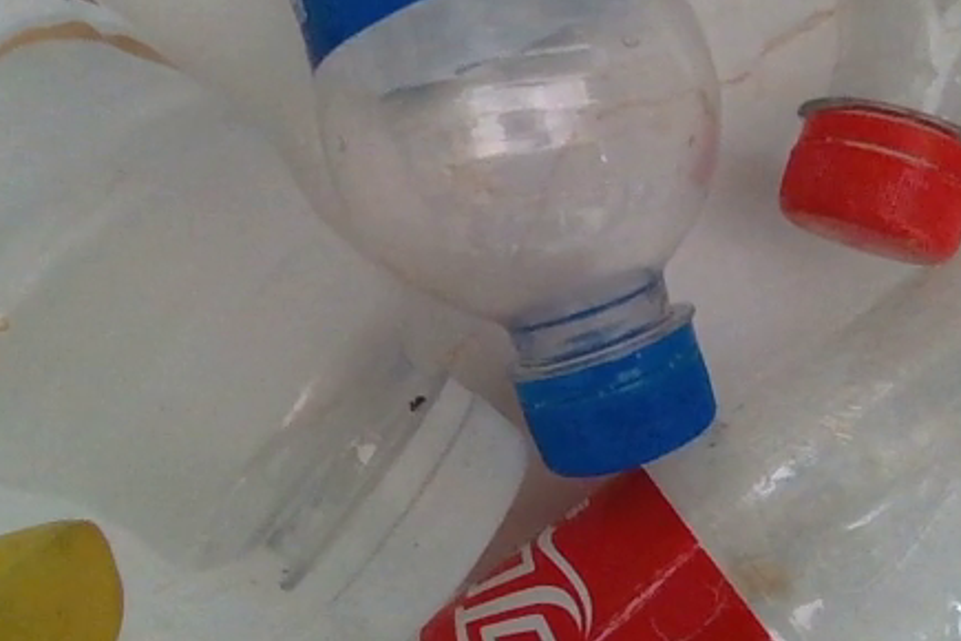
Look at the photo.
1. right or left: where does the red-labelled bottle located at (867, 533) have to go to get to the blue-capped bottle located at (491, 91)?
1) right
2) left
2
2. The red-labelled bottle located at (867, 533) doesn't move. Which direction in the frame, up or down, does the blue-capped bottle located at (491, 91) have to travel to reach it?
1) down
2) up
1
